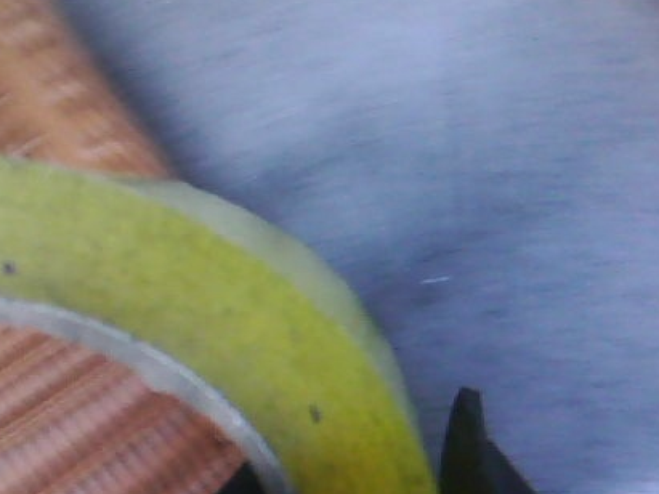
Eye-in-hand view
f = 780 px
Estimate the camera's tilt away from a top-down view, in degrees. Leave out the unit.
18
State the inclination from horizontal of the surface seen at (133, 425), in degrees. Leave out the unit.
0
